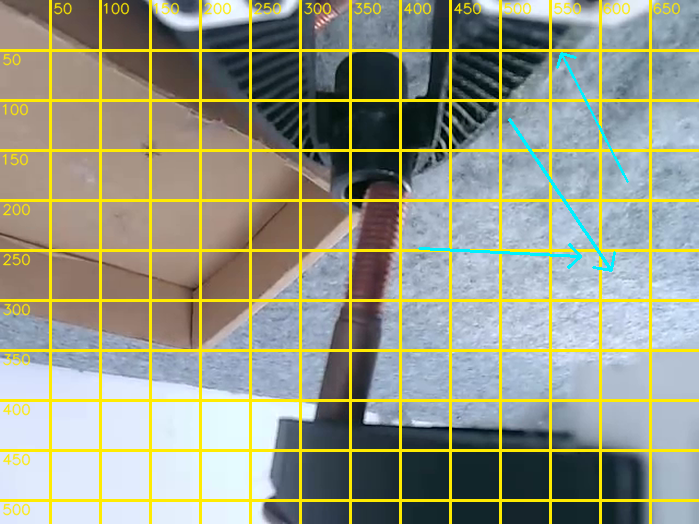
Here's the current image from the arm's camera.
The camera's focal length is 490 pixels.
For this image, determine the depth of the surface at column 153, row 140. Approx. 0.205 metres
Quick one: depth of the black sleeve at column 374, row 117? Approx. 0.108 metres
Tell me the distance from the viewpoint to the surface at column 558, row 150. Approx. 0.224 metres
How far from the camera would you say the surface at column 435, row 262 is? Approx. 0.289 metres
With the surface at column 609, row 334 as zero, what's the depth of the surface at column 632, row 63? Approx. -0.187 metres
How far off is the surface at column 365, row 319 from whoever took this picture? Approx. 0.100 metres
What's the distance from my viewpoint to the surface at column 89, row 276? Approx. 0.258 metres
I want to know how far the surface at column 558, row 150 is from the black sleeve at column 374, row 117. Approx. 0.149 metres
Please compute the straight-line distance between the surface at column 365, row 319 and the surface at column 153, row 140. Approx. 0.147 metres
